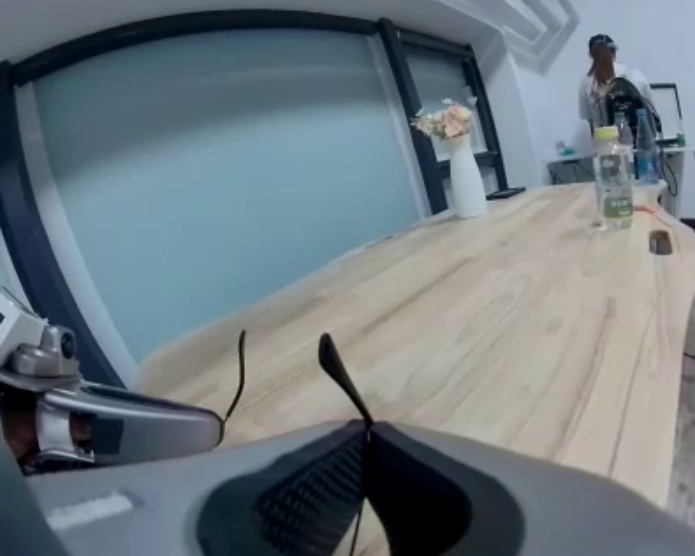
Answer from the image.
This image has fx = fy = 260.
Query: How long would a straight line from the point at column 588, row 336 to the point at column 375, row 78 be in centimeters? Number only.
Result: 160.9
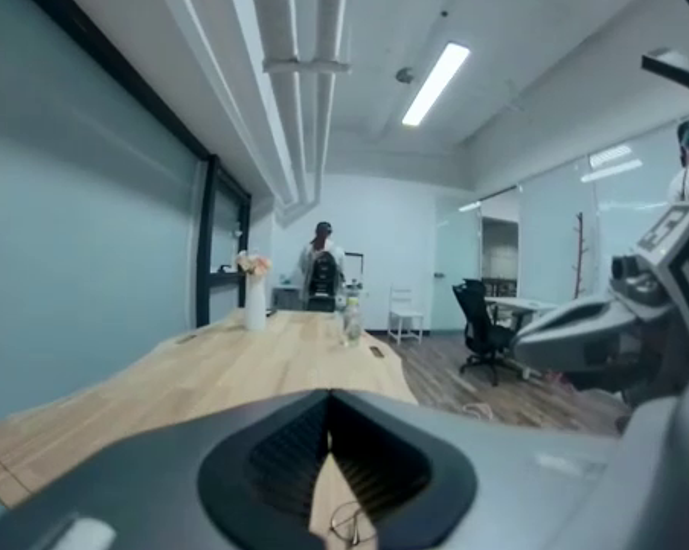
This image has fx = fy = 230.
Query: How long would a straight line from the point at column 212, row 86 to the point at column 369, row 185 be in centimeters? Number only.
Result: 331.5
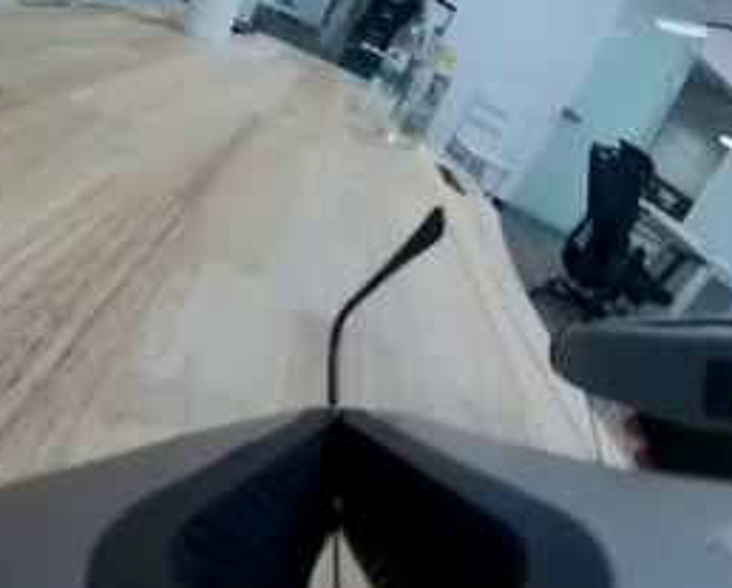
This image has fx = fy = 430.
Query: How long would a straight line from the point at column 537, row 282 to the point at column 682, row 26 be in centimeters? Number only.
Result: 290.2
